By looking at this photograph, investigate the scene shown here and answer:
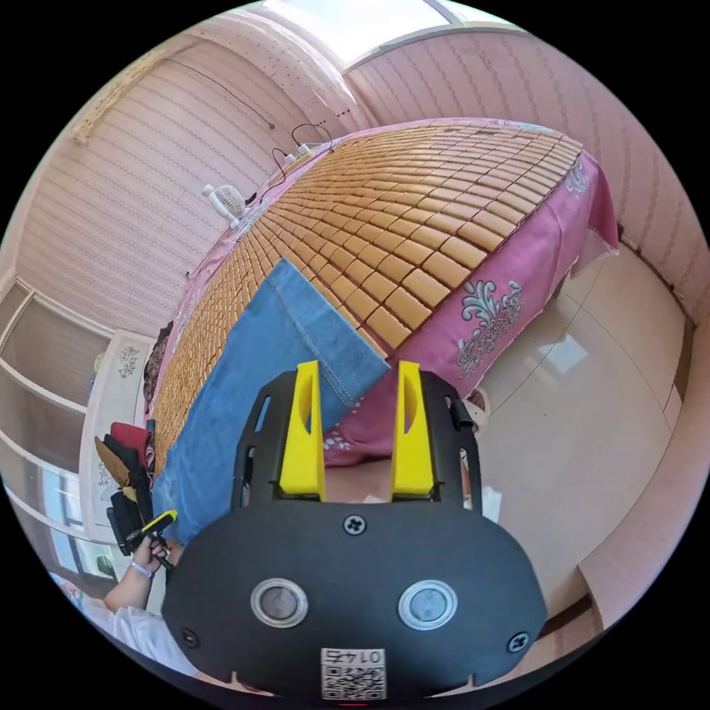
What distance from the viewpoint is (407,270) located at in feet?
0.61

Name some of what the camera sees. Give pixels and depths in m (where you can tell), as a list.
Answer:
- pink sheet (481, 319): 0.181 m
- tiled floor (592, 444)
- jeans (244, 369): 0.285 m

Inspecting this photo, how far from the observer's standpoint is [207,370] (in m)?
0.40

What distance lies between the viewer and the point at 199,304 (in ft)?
2.45

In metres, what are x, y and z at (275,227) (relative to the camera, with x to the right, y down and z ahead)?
(-0.226, -0.372, 0.478)

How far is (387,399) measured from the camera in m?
0.19

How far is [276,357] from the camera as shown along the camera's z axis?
0.805ft

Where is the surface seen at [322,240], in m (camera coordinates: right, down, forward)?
(-0.054, -0.190, 0.291)

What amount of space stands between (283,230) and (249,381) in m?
0.38

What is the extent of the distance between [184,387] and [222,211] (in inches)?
38.28

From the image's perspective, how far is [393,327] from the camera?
7.08 inches

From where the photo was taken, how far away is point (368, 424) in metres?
0.20

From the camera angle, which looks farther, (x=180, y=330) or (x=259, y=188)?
(x=259, y=188)

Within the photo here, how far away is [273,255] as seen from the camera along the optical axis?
0.39 meters

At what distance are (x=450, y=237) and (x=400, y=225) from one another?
2.74 inches

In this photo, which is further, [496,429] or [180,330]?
[180,330]

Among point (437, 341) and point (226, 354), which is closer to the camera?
point (437, 341)

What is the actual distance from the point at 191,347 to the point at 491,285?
0.82 meters
